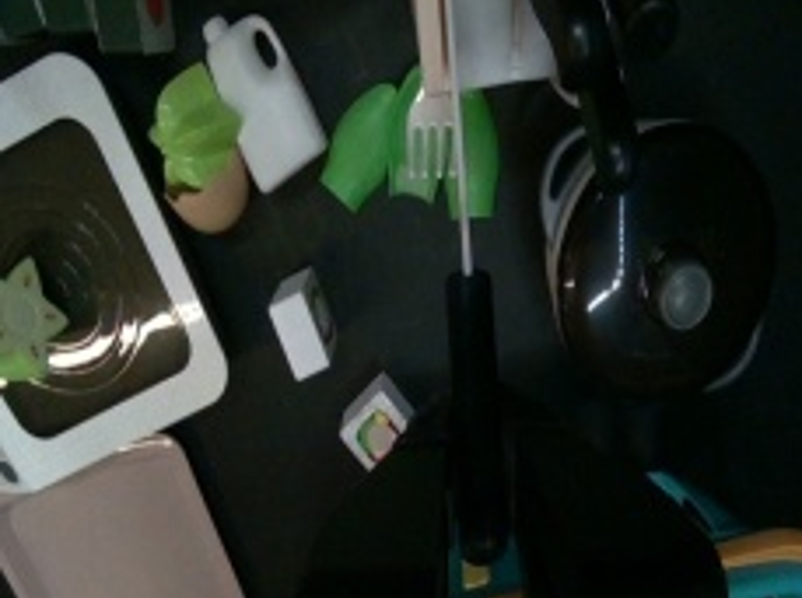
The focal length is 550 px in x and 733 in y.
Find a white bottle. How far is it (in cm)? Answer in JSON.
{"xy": [281, 134], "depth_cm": 27.8}
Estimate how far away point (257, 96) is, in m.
0.273
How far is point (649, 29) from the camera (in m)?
0.173
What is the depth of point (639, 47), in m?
0.178
